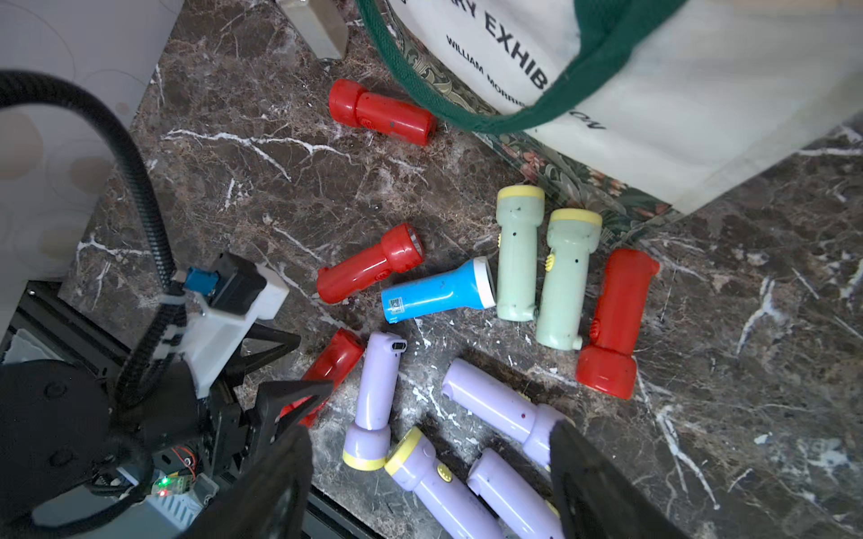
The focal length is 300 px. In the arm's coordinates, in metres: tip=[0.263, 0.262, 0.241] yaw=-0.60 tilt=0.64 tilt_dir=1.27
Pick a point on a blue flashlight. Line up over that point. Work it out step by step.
Blue flashlight: at (434, 290)
Going straight down, the gripper lands at: (479, 353)
Error right in the image ≈ -0.041 m
Error up in the image ≈ 0.059 m
Image right, in the arm's axes = (cos(yaw), sin(yaw)) = (cos(-0.60), sin(-0.60)) = (0.825, -0.565)
Image up, in the arm's axes = (-sin(yaw), cos(yaw)) = (0.565, 0.825)
Move = error right × image right + error up × image up = -0.041 × (0.825, -0.565) + 0.059 × (0.565, 0.825) = (0.000, 0.072) m
Goal = tip + move = (0.263, 0.262) + (0.000, 0.072) = (0.263, 0.334) m
Length of the move = √(0.000² + 0.072²) = 0.072 m
Lined up to begin with (within 0.02 m)? 0.072 ≥ 0.02, so no
